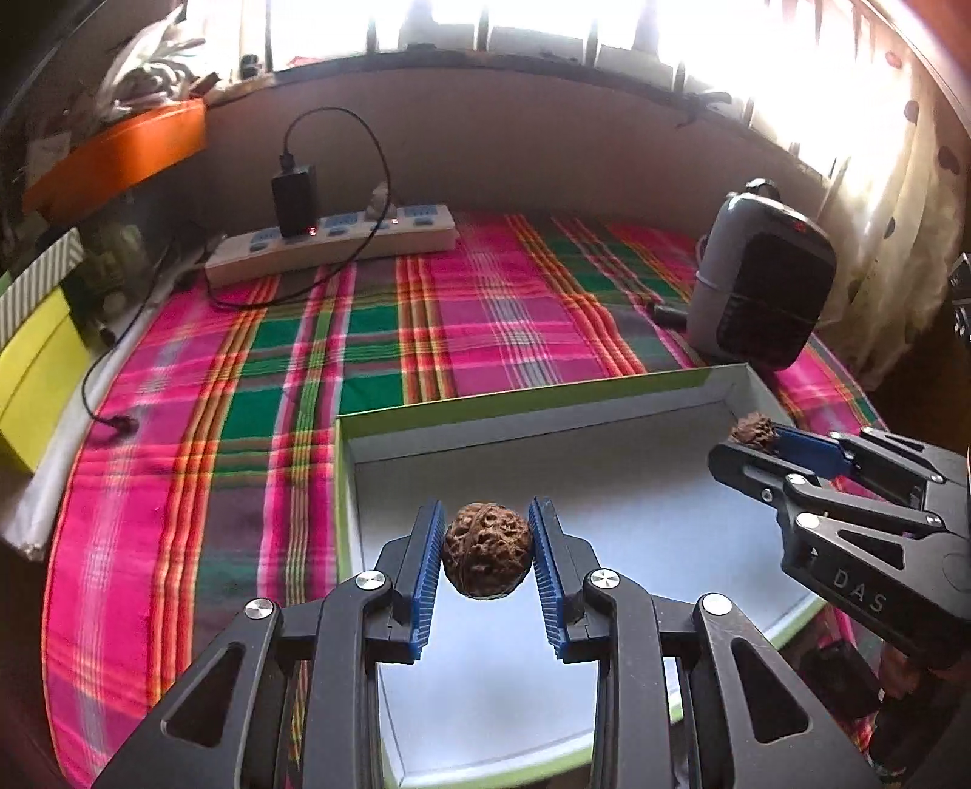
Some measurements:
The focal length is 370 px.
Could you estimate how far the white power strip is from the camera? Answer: roughly 313 mm
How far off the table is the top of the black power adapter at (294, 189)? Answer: roughly 91 mm
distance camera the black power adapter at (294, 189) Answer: roughly 267 mm
